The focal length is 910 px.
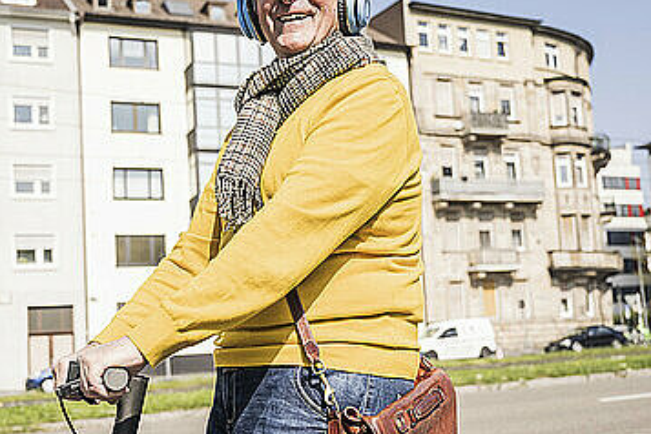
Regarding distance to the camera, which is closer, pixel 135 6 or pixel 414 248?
pixel 414 248

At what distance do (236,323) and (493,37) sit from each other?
171 feet

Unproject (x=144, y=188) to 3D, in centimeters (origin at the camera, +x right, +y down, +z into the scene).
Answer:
(-789, -124, 3958)

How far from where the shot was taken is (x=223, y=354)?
80.0 inches

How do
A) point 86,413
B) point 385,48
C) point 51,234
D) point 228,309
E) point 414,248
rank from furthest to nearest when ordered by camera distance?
point 385,48
point 51,234
point 86,413
point 414,248
point 228,309

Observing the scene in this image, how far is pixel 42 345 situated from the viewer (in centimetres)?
3632

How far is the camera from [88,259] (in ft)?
123

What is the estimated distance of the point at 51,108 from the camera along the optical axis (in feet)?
126

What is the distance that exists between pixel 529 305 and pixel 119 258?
23.2 meters

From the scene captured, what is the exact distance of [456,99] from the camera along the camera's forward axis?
50.0 meters

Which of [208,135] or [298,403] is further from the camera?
[208,135]

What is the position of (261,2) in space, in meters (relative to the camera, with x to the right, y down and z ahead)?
(-0.16, -0.52, 2.24)

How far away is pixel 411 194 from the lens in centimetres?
209

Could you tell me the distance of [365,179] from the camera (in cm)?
190

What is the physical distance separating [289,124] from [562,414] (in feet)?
35.3

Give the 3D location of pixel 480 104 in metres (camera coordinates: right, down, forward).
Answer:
(8.51, -6.16, 50.87)

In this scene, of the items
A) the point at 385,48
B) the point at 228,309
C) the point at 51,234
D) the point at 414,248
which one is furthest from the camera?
the point at 385,48

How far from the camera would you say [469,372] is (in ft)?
68.0

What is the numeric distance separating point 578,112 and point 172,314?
55569 mm

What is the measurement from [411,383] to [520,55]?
173 feet

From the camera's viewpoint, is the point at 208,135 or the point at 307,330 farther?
the point at 208,135

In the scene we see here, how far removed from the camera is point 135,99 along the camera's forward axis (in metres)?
40.1

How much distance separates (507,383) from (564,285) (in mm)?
35147
